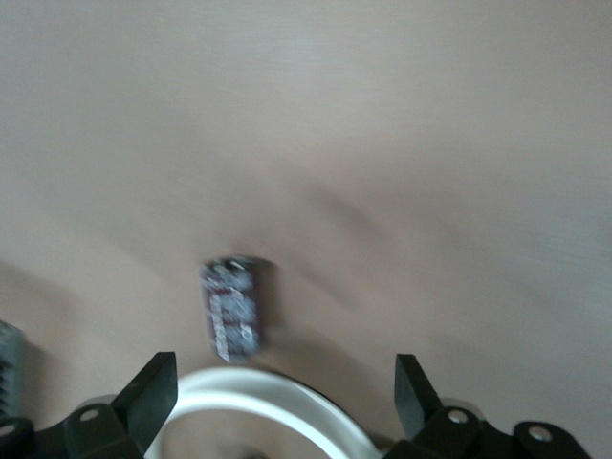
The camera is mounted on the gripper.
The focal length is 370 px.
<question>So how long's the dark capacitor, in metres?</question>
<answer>0.052</answer>
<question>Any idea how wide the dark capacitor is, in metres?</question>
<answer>0.027</answer>
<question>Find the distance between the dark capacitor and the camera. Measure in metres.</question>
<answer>0.183</answer>
